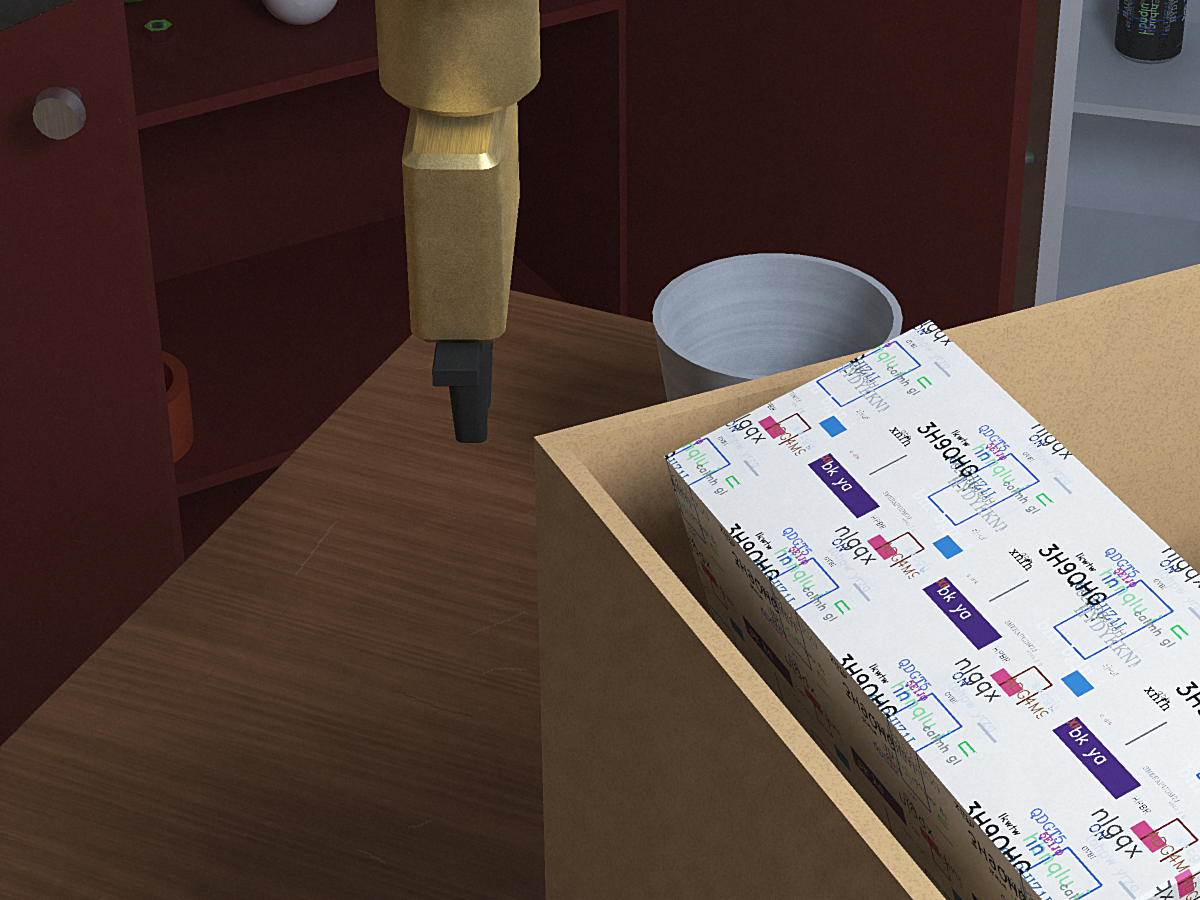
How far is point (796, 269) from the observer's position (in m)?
1.028

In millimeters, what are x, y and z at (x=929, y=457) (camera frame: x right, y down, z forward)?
(72, 2, 632)

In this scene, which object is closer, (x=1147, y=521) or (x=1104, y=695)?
(x=1104, y=695)

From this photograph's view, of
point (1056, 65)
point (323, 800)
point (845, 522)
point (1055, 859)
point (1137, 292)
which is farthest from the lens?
point (1056, 65)

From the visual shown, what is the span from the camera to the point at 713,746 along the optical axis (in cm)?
62.3

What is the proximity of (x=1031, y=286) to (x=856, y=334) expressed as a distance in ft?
2.854

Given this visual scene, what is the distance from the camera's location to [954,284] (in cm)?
178.9

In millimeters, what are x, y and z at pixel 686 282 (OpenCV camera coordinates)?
(31, -59, 1015)

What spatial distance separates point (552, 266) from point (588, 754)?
146.8 centimetres

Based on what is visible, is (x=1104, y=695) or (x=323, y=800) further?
(x=323, y=800)

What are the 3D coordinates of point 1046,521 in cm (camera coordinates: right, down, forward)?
(9.5, 1.5, 60.9)

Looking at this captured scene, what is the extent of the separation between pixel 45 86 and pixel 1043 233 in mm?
661

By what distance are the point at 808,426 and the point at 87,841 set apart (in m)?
0.344

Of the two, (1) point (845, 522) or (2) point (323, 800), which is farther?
(2) point (323, 800)

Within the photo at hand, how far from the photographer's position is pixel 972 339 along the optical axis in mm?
718

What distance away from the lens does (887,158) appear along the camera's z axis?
1794 millimetres

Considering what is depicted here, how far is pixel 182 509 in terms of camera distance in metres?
2.294

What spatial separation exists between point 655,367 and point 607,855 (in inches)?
17.26

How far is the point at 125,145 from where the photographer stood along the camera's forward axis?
1.530m

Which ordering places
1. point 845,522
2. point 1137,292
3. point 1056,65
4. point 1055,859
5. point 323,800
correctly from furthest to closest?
point 1056,65, point 323,800, point 1137,292, point 845,522, point 1055,859

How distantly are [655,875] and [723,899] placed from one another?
4.0 cm

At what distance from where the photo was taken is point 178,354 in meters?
2.090

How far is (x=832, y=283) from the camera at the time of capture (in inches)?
40.32
